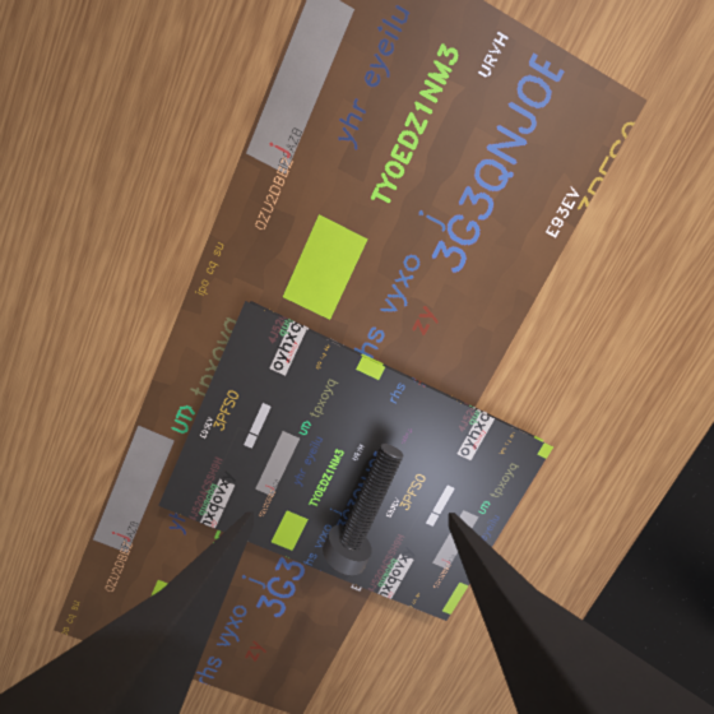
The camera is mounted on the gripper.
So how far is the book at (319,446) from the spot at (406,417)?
2.4 inches

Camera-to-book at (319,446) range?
8.7 inches

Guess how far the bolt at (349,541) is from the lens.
8.3 inches

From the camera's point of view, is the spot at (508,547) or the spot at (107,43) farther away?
the spot at (508,547)

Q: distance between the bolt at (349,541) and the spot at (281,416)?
3.5 inches

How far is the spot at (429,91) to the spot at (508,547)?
12.5 inches

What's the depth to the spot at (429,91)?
7.8 inches

